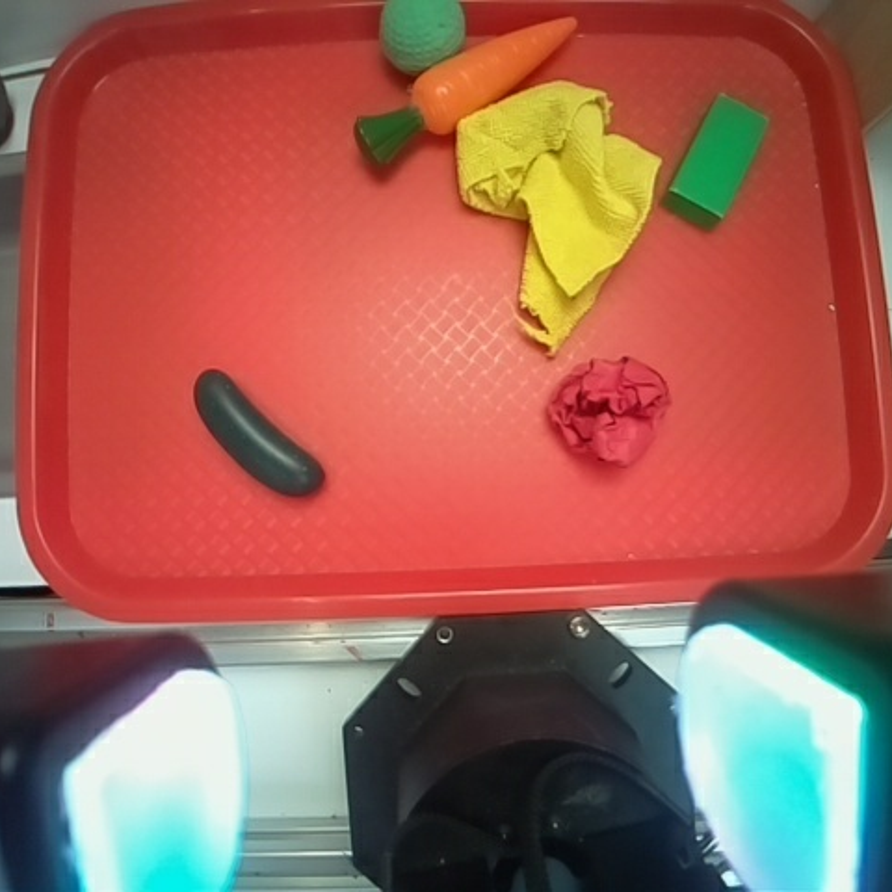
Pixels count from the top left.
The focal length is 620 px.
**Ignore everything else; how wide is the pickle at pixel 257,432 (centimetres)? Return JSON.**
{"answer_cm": 2.2}

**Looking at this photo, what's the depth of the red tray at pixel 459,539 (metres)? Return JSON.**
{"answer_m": 0.283}

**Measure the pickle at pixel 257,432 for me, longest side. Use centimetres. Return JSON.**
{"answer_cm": 6.8}

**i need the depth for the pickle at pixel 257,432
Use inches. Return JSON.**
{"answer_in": 10.3}

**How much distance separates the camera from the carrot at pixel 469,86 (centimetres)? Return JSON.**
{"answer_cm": 27.2}

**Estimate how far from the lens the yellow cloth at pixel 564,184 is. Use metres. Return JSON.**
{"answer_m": 0.275}

